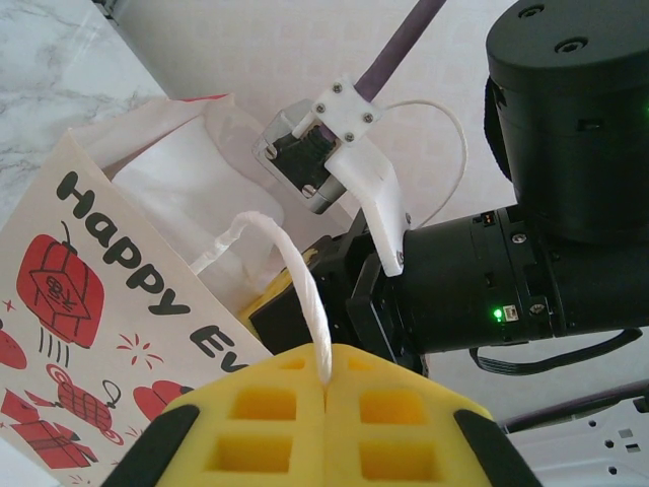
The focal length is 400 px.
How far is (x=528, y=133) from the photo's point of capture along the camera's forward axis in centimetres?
10.7

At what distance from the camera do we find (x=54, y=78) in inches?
18.51

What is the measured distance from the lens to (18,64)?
17.50 inches

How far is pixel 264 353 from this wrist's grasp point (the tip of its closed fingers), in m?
0.075

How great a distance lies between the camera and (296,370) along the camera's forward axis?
0.256 ft

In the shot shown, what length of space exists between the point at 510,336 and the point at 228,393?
120 mm

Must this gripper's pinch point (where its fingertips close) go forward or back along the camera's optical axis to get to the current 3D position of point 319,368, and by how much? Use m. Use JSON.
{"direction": "back", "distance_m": 0.019}

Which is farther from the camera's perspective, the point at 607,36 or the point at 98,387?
the point at 98,387

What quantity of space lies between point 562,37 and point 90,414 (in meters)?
0.281

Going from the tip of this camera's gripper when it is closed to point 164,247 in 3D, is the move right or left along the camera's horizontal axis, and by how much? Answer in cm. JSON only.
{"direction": "left", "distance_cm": 6.1}

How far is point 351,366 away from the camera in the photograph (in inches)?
3.14

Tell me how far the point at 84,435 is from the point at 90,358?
0.087 m

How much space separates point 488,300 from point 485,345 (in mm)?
22

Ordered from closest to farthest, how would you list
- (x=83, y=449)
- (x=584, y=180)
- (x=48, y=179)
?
(x=584, y=180), (x=48, y=179), (x=83, y=449)

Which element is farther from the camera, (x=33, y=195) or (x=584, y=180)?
(x=33, y=195)

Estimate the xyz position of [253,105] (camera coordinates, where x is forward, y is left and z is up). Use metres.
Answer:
(0.650, 0.115, 0.224)

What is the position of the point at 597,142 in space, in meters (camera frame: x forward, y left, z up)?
(0.098, -0.069, 0.025)

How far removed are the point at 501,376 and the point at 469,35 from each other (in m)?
0.547

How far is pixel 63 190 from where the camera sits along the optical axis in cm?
14.8

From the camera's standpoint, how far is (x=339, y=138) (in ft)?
0.501

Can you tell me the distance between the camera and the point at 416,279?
159 mm

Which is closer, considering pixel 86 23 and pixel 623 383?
pixel 86 23

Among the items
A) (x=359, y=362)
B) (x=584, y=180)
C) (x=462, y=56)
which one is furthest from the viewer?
(x=462, y=56)

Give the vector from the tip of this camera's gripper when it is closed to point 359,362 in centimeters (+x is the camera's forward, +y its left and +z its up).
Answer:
(-1.4, -0.6, 0.5)

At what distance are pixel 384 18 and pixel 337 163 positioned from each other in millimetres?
478

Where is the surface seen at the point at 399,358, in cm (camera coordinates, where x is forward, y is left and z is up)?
(15.0, -2.9, -4.4)

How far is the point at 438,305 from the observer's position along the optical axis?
156mm
